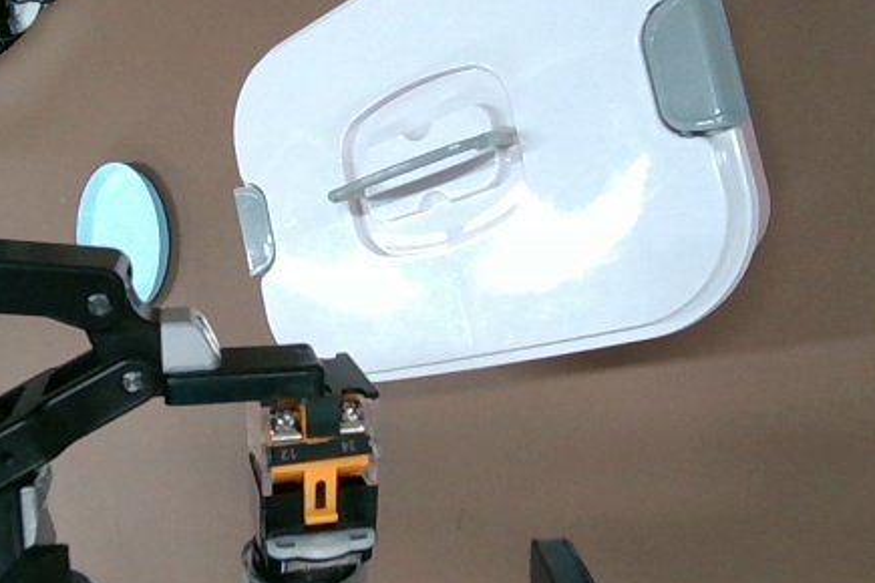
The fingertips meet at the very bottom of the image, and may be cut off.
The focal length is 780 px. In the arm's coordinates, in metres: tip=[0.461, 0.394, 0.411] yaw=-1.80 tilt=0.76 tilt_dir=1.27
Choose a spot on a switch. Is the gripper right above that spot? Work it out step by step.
Switch: at (314, 489)
Going straight down, the gripper lands at: (802, 333)
Offset right in the image ≈ -0.016 m
Offset up in the image ≈ 0.006 m, after correcting for the viewing angle (in raw pixels, the point is below the landing spot)
Image right, in the arm's axes = (cos(yaw), sin(yaw)) = (cos(-1.80), sin(-1.80)) = (-0.227, -0.974)
Image up, in the arm's axes = (-sin(yaw), cos(yaw)) = (0.974, -0.227)
Move = offset right × image right + offset up × image up = -0.016 × (-0.227, -0.974) + 0.006 × (0.974, -0.227) = (0.009, 0.014) m
Goal = tip + move = (0.461, 0.394) + (0.009, 0.014) = (0.470, 0.408) m
Length of the move = √(0.009² + 0.014²) = 0.017 m
Lined up (within 0.02 m)? 0.017 < 0.02, so yes
